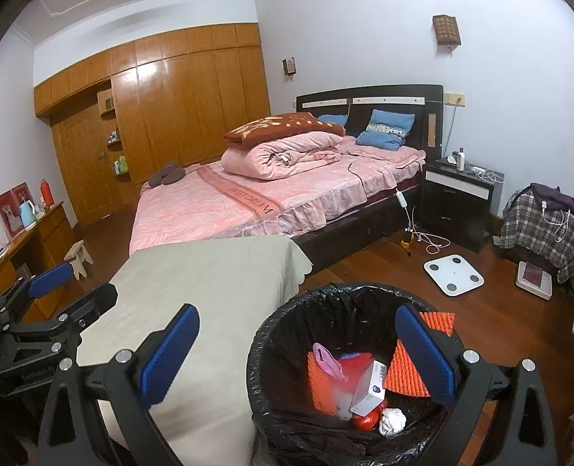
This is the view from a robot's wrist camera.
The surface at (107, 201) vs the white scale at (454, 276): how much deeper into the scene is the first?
approximately 196.2 cm
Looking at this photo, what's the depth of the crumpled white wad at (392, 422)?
approximately 26.1 cm
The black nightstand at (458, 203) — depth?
approximately 115.6 cm
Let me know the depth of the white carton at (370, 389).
approximately 29.8 cm
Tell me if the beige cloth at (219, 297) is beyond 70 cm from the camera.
no
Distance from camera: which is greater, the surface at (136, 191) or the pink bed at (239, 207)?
the surface at (136, 191)
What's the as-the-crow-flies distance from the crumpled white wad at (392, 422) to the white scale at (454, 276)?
approximately 104.0 cm
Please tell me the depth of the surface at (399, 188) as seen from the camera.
approximately 139.3 cm
